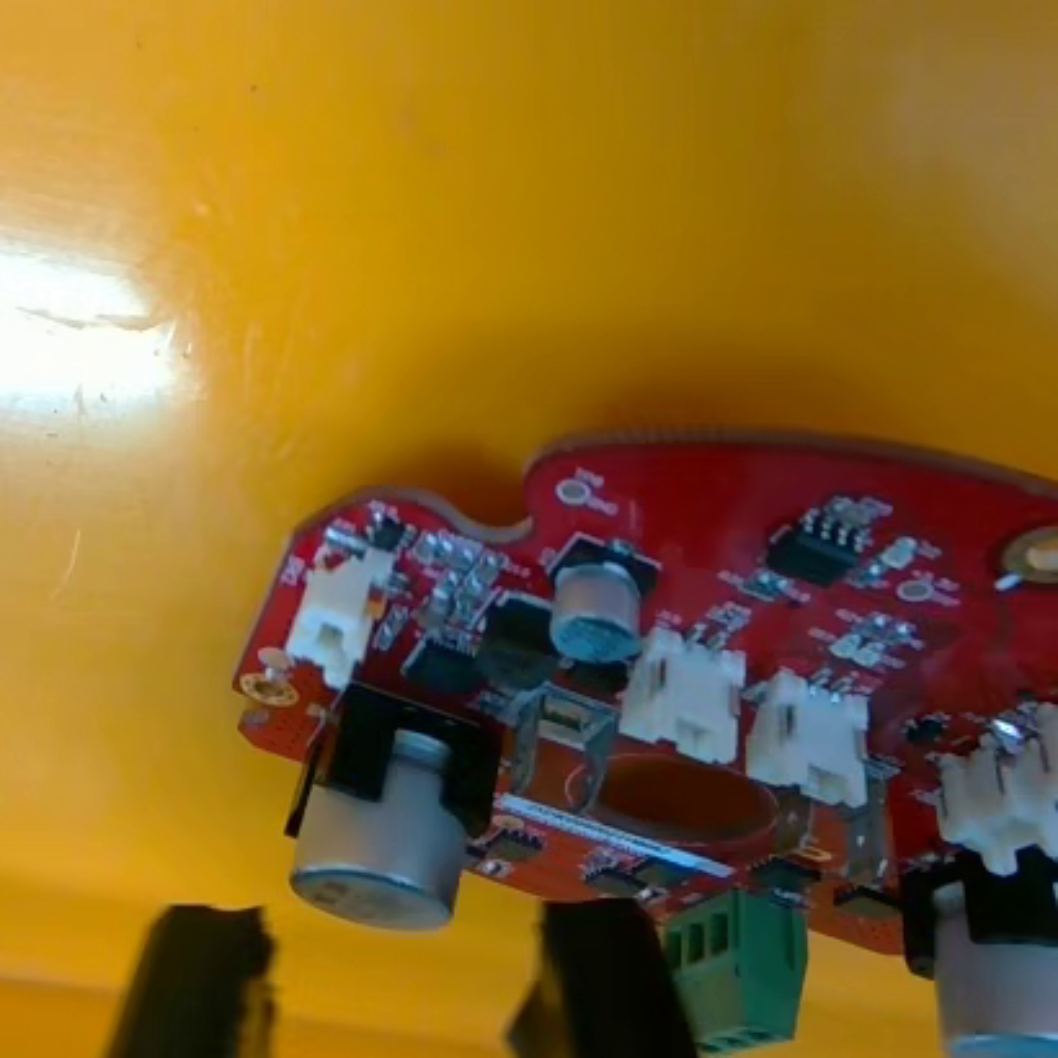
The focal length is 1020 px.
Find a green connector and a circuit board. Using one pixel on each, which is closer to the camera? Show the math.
Green connector: pixel (734, 968), depth: about 11.0 cm
Circuit board: pixel (943, 607), depth: about 7.4 cm
Depths: 7.4 < 11.0
Closer: circuit board
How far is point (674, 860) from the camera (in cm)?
11.1
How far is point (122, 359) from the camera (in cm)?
8.1
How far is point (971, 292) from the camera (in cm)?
7.2
